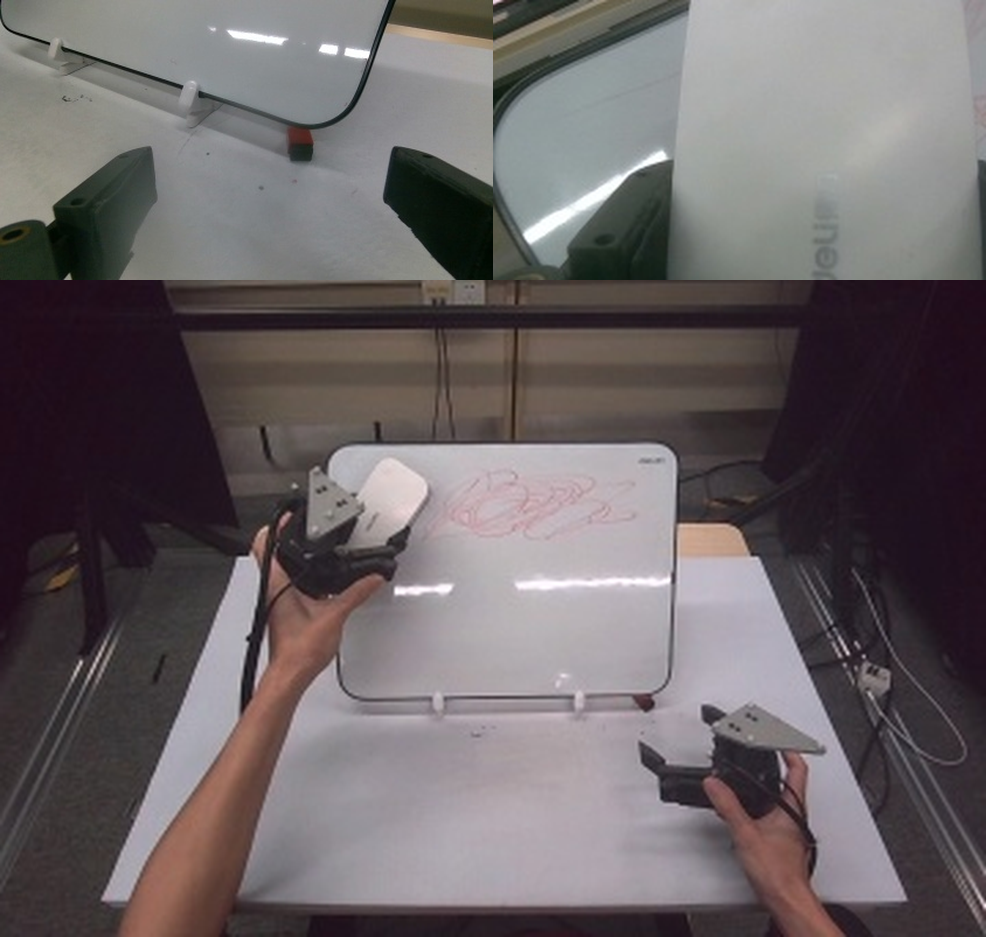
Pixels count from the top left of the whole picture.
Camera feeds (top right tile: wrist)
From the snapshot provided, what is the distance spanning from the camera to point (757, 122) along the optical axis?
0.302 feet

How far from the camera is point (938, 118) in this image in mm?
90

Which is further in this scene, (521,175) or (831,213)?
(521,175)

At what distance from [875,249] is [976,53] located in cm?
14.0

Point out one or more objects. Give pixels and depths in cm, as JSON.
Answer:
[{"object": "eraser", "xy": [824, 184], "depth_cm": 8.7}]

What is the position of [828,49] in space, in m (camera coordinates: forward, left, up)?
(0.095, -0.019, 0.019)

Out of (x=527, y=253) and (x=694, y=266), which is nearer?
(x=694, y=266)

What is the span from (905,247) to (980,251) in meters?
0.02

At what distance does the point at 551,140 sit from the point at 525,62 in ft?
3.78

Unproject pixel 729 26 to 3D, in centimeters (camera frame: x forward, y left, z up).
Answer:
(9.9, 0.2, 2.4)

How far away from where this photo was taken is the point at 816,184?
0.09 metres

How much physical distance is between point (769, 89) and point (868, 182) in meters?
0.03

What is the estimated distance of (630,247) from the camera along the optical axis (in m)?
0.07

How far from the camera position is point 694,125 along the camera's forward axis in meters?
0.09

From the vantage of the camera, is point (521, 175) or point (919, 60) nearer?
point (919, 60)

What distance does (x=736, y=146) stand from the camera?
91 millimetres

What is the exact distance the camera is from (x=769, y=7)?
100 millimetres

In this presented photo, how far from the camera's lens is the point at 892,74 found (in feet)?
0.30
